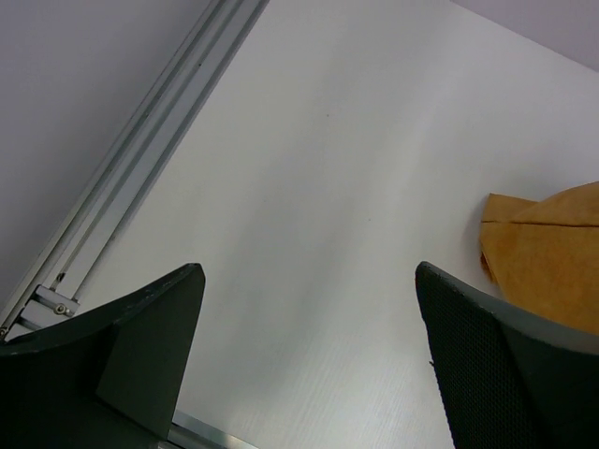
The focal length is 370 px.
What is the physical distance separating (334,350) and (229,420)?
0.467ft

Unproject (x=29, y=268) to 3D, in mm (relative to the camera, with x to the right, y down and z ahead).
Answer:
(-334, 53, 440)

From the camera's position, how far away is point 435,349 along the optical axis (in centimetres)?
12.7

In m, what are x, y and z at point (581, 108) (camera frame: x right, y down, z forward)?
(0.431, -0.182, 0.562)

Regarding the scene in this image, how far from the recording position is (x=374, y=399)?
43.1cm

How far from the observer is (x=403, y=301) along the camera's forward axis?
1.514 feet

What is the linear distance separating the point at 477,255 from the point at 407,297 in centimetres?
11.6

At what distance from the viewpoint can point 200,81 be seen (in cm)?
51.6

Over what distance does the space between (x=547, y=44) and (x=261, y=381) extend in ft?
2.178

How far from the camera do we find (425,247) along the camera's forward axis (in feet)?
1.579

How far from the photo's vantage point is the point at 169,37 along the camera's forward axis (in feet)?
1.706

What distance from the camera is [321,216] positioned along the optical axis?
0.476 m

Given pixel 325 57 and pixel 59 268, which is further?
pixel 325 57

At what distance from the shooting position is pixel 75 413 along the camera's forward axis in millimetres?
72

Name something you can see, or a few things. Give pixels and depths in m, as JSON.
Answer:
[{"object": "metal frame strip", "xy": [141, 168], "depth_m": 0.474}, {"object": "bag", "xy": [552, 243], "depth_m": 0.339}]

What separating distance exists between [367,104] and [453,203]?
18.5cm

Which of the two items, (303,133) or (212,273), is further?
(303,133)
